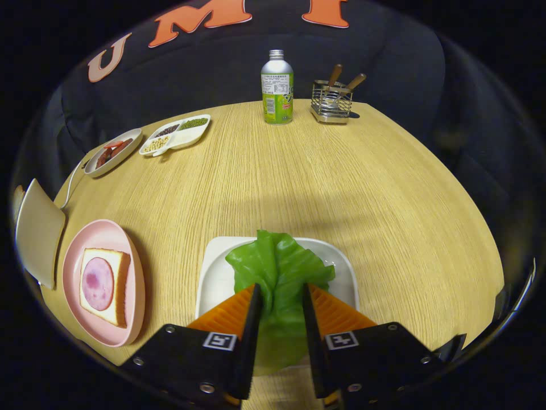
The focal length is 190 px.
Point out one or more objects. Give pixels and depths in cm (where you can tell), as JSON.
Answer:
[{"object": "white square tray", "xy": [215, 274], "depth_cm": 15.9}, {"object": "bread", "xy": [121, 284]}, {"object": "white divided dish", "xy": [200, 127], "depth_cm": 35.0}, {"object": "pink plate", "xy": [107, 233]}, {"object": "worktop", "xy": [311, 183], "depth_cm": 23.5}, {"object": "leafy greens", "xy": [278, 274], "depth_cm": 13.6}]

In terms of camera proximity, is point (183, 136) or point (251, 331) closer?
point (251, 331)

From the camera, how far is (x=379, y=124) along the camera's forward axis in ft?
1.142

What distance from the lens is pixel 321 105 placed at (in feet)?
1.000

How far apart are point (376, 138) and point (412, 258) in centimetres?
27.3

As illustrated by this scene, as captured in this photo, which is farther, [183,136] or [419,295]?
[183,136]

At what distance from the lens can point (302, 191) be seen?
22.6 centimetres

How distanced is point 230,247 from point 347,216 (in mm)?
130

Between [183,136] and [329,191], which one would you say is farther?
[183,136]

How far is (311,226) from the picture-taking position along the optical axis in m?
0.191

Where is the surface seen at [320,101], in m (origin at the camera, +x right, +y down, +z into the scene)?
(0.088, -0.231, 0.300)

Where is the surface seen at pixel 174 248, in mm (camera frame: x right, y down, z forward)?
(-113, 55, 186)

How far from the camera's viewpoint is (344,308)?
0.092 metres

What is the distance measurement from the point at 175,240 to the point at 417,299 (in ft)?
0.895

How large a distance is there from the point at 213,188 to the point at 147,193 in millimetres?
123

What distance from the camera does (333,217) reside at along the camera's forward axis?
0.196 meters

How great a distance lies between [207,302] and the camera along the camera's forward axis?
0.462ft

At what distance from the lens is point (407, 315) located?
0.109 meters
